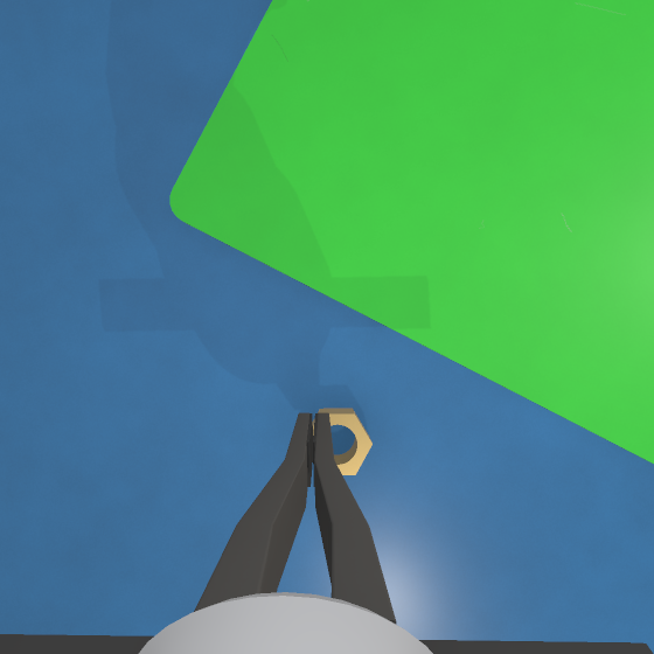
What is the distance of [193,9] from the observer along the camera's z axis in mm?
182

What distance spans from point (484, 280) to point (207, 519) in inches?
6.53

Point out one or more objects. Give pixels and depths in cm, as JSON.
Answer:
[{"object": "nut", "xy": [357, 450], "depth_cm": 16.4}]

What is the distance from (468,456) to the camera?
0.178 meters

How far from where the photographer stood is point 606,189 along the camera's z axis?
0.179 metres

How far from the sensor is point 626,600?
0.579 ft

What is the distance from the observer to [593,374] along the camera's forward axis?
0.177 meters

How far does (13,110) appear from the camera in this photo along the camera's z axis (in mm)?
181

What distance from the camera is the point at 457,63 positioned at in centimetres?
18.0

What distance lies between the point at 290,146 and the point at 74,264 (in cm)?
11.3

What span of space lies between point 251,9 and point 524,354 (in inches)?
8.02

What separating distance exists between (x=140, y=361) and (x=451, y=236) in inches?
6.02

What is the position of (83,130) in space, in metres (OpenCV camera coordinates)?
(-0.113, -0.091, 0.181)

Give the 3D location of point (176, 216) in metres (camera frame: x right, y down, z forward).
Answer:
(-0.069, -0.050, 0.178)

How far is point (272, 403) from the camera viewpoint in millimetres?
178
